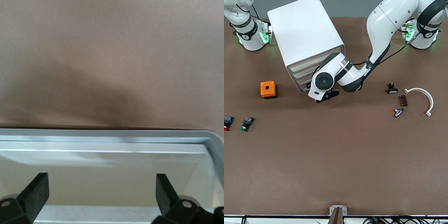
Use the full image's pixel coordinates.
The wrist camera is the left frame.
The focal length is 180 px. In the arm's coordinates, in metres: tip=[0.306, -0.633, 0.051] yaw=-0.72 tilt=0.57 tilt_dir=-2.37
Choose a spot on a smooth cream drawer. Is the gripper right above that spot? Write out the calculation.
Smooth cream drawer: pixel (88, 174)
Spot straight below the gripper: (102, 183)
Gap right in the picture ≈ -0.022 m
Gap up in the picture ≈ -0.042 m (as if seen from straight overhead; perspective puts the point's pixel above the landing spot)
Picture right, in the arm's axes = (cos(yaw), sin(yaw)) = (cos(-0.72), sin(-0.72)) = (0.752, -0.659)
Picture up, in the arm's axes = (-sin(yaw), cos(yaw)) = (0.659, 0.752)
Move = gap right * picture right + gap up * picture up = -0.022 * (0.752, -0.659) + (-0.042) * (0.659, 0.752) = (-0.044, -0.017) m
Goal = tip + move = (0.306, -0.633) + (-0.044, -0.017) = (0.262, -0.650) m
Length of the move = sqrt((-0.044)^2 + (-0.017)^2) = 0.047 m
Lined up (within 0.02 m)? 0.047 >= 0.02, so no
